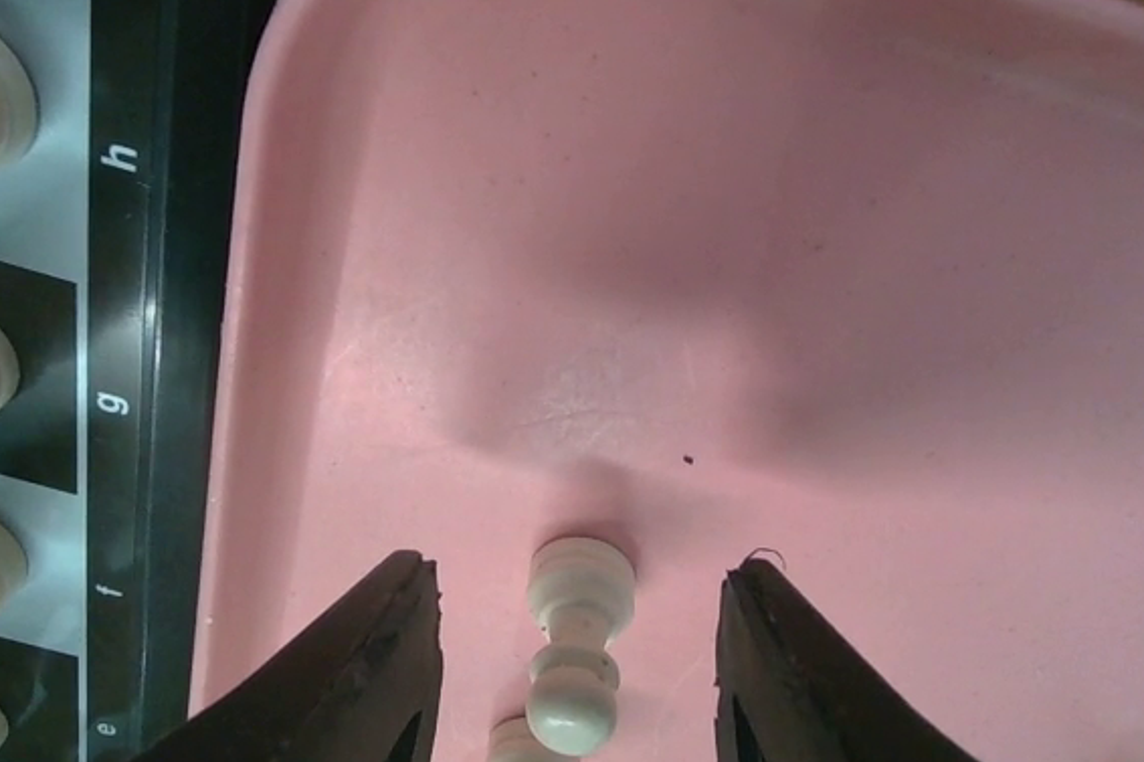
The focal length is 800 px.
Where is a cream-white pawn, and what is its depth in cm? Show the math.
Pixel: (583, 579)
Edges: (578, 755), (582, 538)
Span in pixels = √((582 − 578)² + (755 − 538)²) = 217 px
Physical span ≈ 2.9 cm
Distance = focal length × physical span ÷ span in pixels = 800 × 2.9 ÷ 217 = 10.7 cm
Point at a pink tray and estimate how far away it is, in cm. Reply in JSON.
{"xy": [653, 158], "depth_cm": 9.1}
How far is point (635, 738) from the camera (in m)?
0.136
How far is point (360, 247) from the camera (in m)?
0.099
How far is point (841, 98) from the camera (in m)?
0.087
